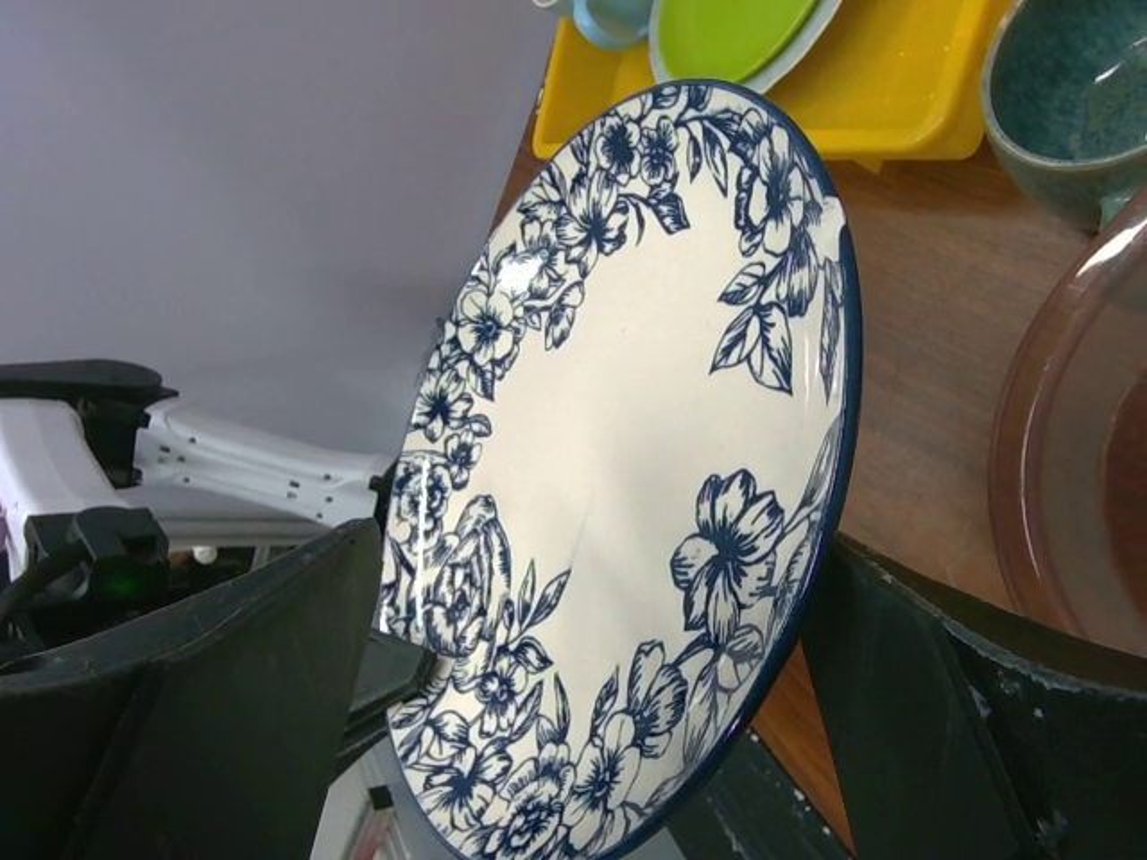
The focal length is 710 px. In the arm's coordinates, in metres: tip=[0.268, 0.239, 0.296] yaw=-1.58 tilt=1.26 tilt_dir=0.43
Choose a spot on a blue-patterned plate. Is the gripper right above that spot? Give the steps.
Blue-patterned plate: at (622, 475)
Where the gripper would land: (681, 529)
Error right in the image ≈ -0.026 m
Error up in the image ≈ 0.016 m
Image right, in the arm's axes = (cos(yaw), sin(yaw)) = (cos(-1.58), sin(-1.58)) = (-0.009, -1.000)
Image up, in the arm's axes = (-sin(yaw), cos(yaw)) = (1.000, -0.009)
Move = error right * image right + error up * image up = -0.026 * (-0.009, -1.000) + 0.016 * (1.000, -0.009) = (0.016, 0.026) m
Goal = tip + move = (0.268, 0.239) + (0.016, 0.026) = (0.284, 0.265) m
Distance to move = sqrt(0.016^2 + 0.026^2) = 0.031 m
Lined up (within 0.02 m)? 0.031 >= 0.02, so no
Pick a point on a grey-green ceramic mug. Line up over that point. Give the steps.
Grey-green ceramic mug: at (1065, 70)
Where the gripper would land: (681, 529)
Error right in the image ≈ 0.029 m
Error up in the image ≈ 0.202 m
Image right, in the arm's axes = (cos(yaw), sin(yaw)) = (cos(-1.58), sin(-1.58)) = (-0.009, -1.000)
Image up, in the arm's axes = (-sin(yaw), cos(yaw)) = (1.000, -0.009)
Move = error right * image right + error up * image up = 0.029 * (-0.009, -1.000) + 0.202 * (1.000, -0.009) = (0.202, -0.031) m
Goal = tip + move = (0.268, 0.239) + (0.202, -0.031) = (0.470, 0.208) m
Distance to move = sqrt(0.202^2 + (-0.031)^2) = 0.204 m
Lined up already (within 0.02 m)? 0.204 >= 0.02, so no
